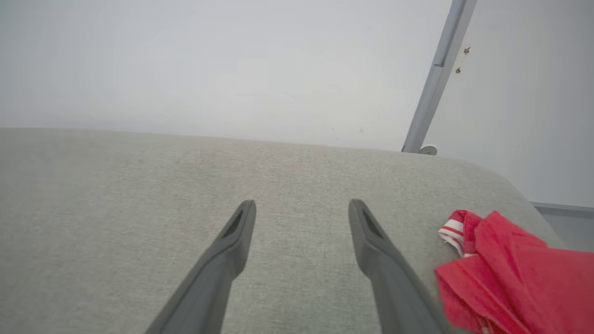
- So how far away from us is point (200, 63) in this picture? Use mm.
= 471
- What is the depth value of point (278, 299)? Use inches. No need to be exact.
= 7
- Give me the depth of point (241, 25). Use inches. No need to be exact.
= 16
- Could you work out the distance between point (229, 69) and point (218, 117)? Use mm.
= 121
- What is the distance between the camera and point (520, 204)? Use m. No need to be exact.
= 0.28
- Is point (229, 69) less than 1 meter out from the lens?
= Yep.
